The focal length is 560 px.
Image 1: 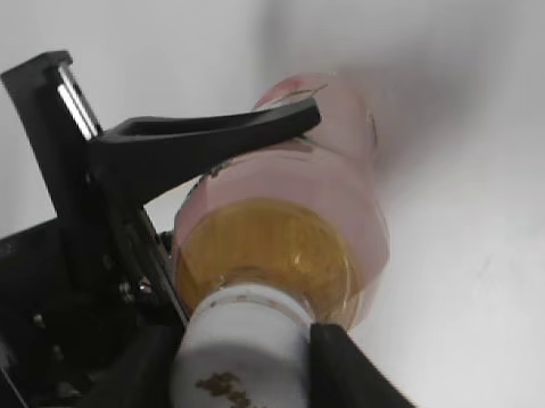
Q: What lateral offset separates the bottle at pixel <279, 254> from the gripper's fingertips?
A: 1.0 centimetres right.
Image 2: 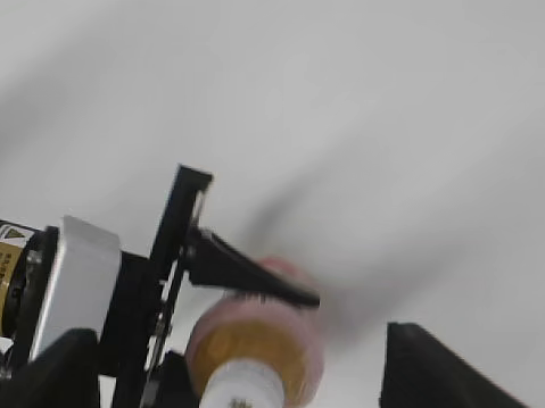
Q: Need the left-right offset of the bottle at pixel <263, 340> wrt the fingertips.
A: 1.1 centimetres right.
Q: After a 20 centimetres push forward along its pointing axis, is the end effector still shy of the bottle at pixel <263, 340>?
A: No.
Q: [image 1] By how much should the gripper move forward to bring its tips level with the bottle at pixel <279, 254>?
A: Around 3.5 centimetres.
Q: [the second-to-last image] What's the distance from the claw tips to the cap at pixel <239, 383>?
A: Around 0.5 centimetres.
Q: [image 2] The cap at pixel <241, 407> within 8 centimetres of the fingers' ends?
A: No.
